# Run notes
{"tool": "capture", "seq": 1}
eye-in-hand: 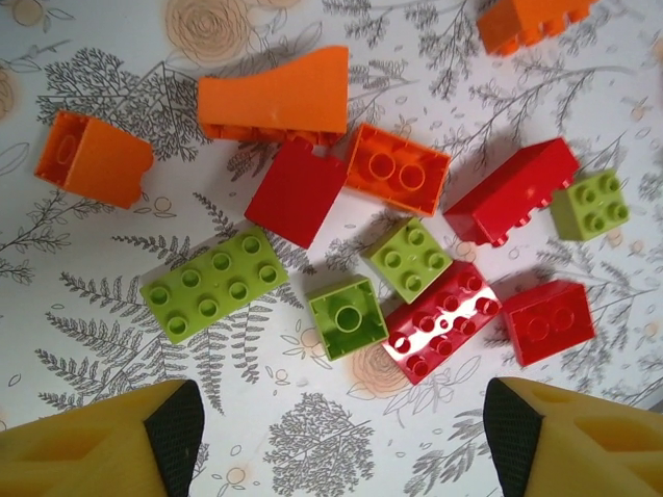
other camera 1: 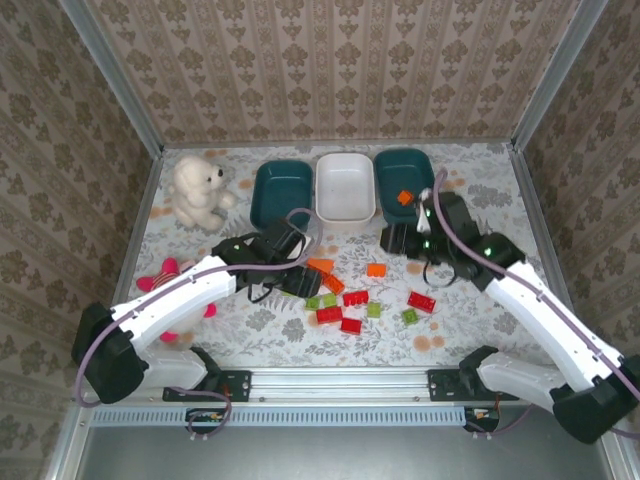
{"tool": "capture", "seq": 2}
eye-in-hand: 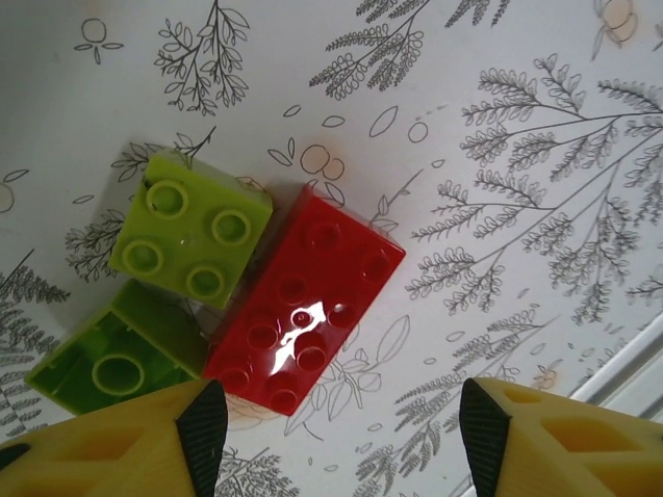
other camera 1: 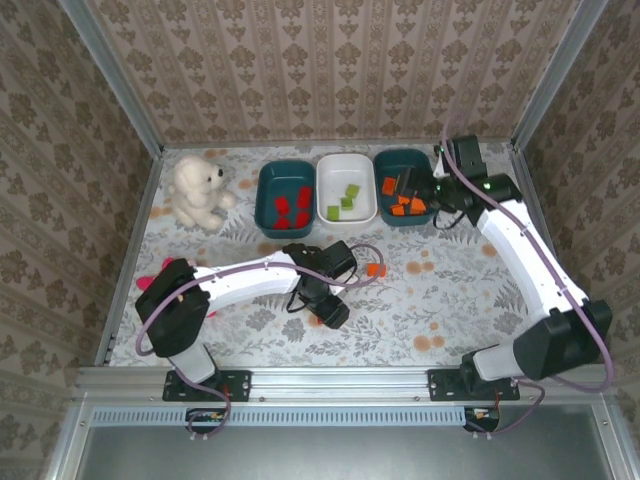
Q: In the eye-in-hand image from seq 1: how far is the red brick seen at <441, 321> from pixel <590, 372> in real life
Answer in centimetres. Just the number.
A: 11.9
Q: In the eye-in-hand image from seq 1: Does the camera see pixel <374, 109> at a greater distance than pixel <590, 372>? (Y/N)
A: N
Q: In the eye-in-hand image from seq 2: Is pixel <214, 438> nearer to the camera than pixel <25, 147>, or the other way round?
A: pixel <214, 438>
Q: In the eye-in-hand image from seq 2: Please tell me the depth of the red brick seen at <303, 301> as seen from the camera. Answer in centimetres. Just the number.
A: 11.0
